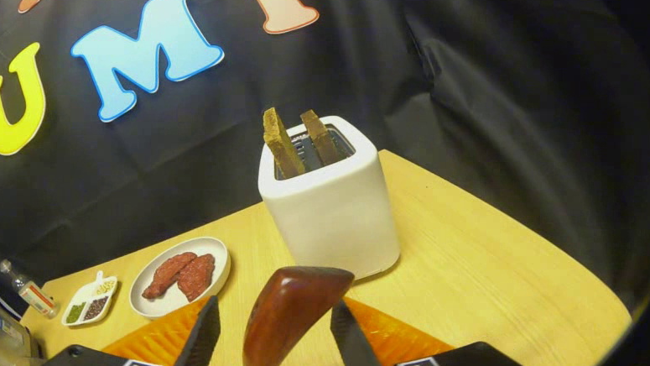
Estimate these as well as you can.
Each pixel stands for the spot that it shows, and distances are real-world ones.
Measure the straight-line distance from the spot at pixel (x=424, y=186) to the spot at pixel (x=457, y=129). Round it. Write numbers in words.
thirty-two centimetres
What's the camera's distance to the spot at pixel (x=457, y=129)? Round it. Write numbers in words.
sixty-three centimetres
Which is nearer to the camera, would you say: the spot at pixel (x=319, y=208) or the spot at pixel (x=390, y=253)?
the spot at pixel (x=319, y=208)
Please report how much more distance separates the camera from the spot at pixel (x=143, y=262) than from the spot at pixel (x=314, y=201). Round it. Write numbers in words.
twenty-three centimetres
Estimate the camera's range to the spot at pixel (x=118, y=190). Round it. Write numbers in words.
fifty centimetres
